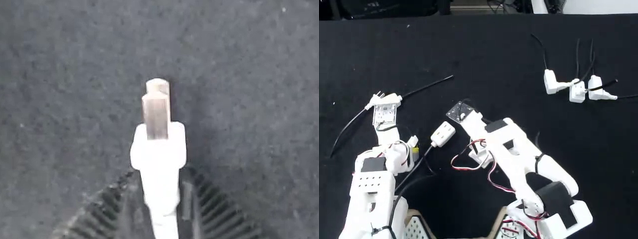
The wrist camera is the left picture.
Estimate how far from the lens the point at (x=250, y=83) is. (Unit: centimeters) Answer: ~10.5 centimeters
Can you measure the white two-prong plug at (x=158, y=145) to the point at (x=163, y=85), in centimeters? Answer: ~1.8 centimeters
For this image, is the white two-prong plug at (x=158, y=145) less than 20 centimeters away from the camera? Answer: yes
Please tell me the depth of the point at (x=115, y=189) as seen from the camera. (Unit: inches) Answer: ~4.3 inches
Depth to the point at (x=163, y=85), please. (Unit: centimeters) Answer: ~10.5 centimeters
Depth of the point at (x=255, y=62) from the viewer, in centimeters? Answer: ~10.2 centimeters
